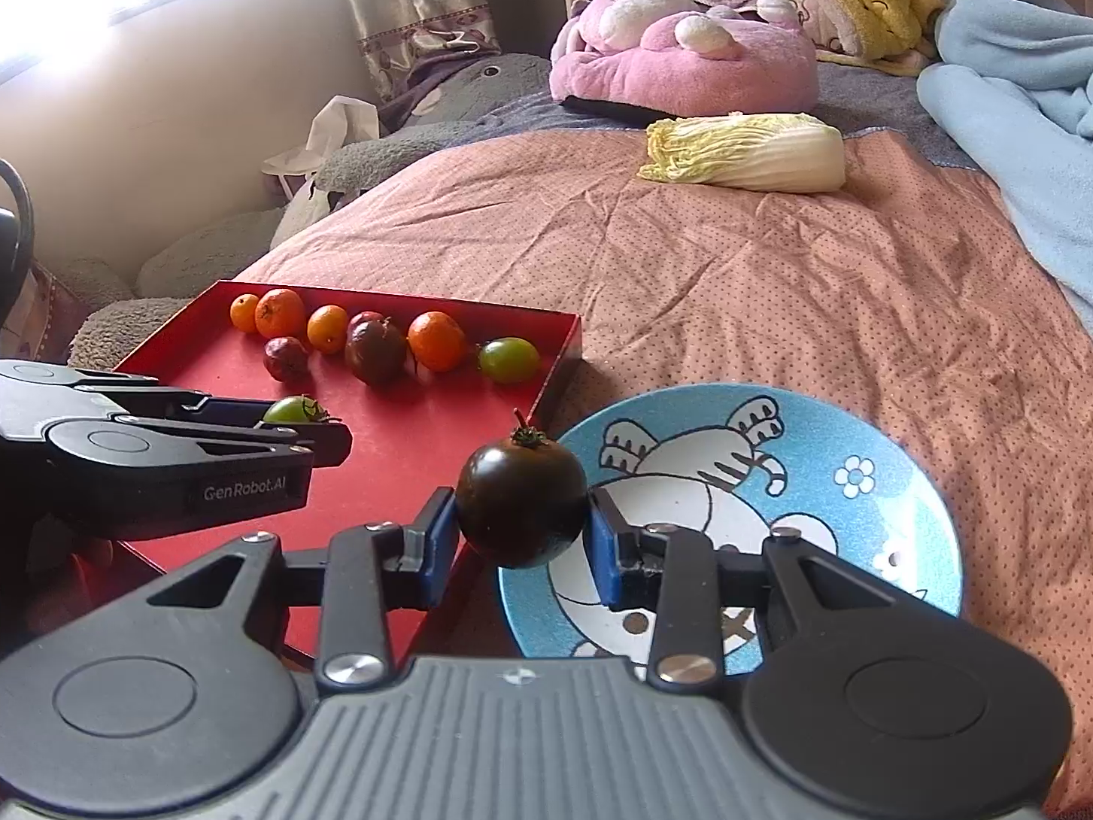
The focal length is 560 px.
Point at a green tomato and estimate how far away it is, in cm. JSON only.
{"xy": [508, 362], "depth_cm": 33.1}
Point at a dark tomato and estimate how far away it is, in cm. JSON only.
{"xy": [520, 490], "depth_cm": 12.7}
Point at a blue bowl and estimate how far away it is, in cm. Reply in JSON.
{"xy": [725, 460], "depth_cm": 28.0}
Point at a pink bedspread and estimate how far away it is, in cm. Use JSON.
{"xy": [897, 300], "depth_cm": 33.4}
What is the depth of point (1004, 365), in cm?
27.2
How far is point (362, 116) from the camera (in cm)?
127.8
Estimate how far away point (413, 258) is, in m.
0.488
